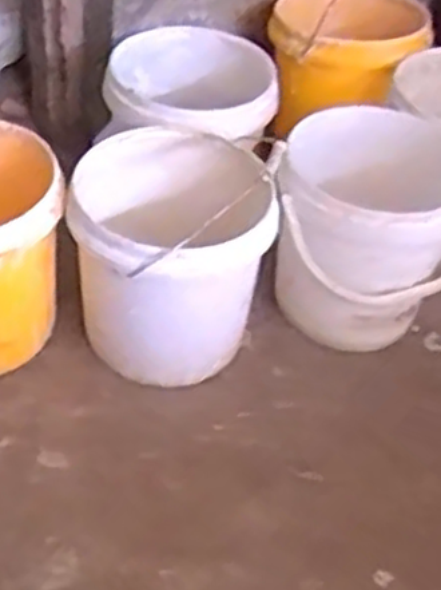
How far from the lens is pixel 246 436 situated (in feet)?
4.166

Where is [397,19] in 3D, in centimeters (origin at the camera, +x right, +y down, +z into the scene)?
(31.4, -48.9, 167.1)

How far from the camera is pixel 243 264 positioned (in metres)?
1.221

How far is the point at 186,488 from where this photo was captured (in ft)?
3.916

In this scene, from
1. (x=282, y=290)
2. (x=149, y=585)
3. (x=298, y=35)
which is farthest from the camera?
(x=298, y=35)

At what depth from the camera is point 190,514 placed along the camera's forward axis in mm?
1172

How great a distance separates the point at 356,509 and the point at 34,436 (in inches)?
16.61

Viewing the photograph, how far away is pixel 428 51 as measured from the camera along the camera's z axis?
5.253ft

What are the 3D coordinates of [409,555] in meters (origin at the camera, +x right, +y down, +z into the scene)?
(0.226, 0.312, 1.166)

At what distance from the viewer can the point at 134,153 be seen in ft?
4.286

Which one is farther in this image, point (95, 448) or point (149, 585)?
point (95, 448)

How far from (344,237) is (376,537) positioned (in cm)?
37.9

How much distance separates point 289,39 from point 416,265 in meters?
0.507

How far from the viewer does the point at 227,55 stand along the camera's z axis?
1.514 meters

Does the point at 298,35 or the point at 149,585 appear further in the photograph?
the point at 298,35

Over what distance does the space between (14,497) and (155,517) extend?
17.9 centimetres

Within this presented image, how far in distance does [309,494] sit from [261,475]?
0.064 metres

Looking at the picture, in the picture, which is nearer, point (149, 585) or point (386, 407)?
point (149, 585)

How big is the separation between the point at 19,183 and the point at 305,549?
1.996 ft

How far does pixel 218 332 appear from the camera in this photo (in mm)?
1260

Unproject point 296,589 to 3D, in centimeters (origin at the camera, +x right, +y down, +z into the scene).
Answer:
(8.7, 34.1, 112.3)

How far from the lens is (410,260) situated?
128.0 centimetres

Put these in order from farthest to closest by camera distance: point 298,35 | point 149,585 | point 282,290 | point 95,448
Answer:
point 298,35, point 282,290, point 95,448, point 149,585
